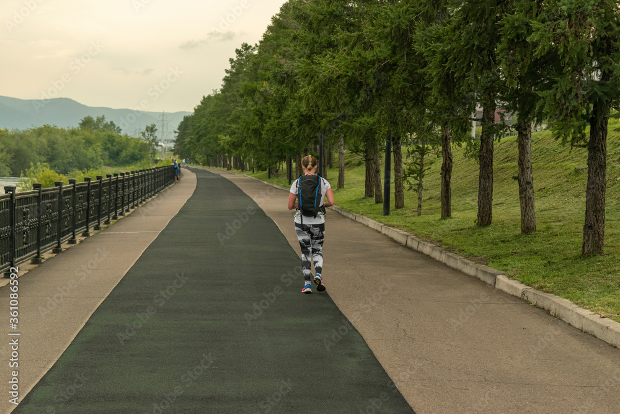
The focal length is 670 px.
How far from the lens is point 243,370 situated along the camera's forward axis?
224 inches

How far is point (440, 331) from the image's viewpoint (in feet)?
23.9

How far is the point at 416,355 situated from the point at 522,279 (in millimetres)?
4210

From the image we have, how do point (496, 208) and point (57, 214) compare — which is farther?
point (496, 208)

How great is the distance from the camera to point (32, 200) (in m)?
11.6

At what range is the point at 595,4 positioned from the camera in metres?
8.89

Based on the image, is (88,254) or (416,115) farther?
(416,115)

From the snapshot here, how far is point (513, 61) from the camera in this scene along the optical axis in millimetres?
10453

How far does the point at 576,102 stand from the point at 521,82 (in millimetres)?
1945

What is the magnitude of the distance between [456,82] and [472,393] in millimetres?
8025

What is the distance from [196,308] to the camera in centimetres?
822

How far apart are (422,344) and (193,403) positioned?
2715 mm

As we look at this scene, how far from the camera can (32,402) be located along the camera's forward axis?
4.86 metres

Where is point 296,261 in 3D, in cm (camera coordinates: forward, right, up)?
(1254, -25, -100)

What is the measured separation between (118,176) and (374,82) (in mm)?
10256

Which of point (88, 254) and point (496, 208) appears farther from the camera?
point (496, 208)

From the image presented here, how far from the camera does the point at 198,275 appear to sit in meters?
10.8

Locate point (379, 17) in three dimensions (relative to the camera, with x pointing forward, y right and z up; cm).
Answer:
(1527, 158, 429)

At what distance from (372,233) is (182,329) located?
37.7 feet

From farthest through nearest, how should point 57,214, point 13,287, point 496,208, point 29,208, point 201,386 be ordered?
point 496,208
point 57,214
point 29,208
point 13,287
point 201,386

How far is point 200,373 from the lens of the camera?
5598mm

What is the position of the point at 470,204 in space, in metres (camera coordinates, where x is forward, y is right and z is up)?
(24.64, 5.86, 0.09)

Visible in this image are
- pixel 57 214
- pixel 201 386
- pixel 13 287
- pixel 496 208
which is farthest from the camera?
pixel 496 208
